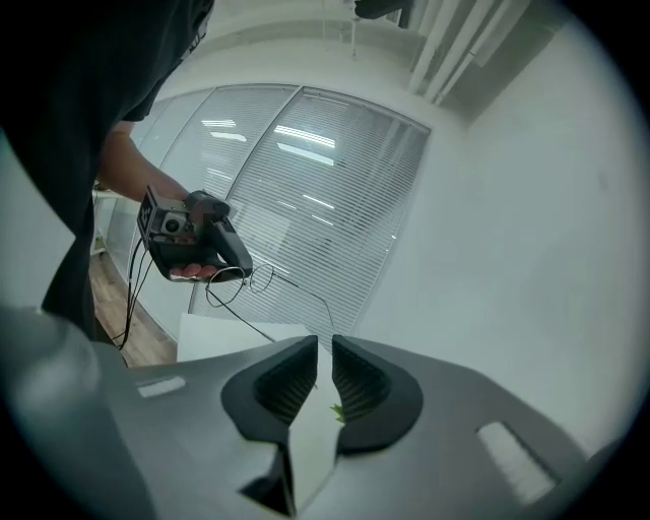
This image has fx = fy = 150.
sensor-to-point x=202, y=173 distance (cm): 85.0
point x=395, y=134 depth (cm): 81.4
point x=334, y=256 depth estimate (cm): 81.4
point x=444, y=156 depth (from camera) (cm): 71.7
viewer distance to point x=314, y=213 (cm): 81.8
